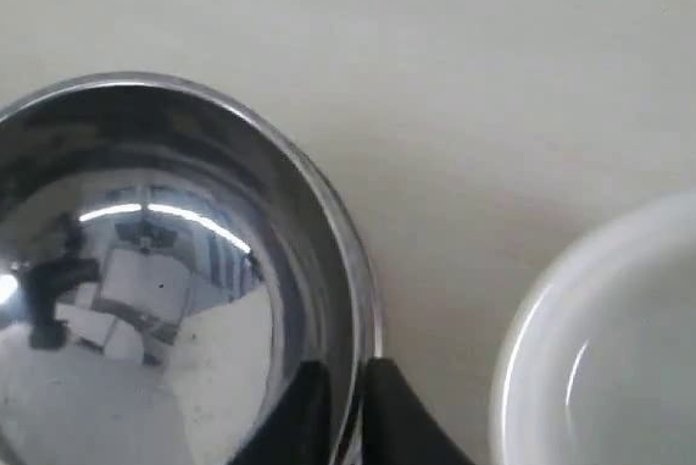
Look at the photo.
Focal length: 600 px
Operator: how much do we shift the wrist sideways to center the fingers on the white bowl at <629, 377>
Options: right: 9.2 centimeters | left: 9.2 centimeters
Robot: right: 9.2 centimeters
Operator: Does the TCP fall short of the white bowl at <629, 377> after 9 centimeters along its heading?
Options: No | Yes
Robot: No
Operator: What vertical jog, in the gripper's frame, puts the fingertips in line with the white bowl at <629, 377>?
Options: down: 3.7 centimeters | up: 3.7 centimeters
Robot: down: 3.7 centimeters
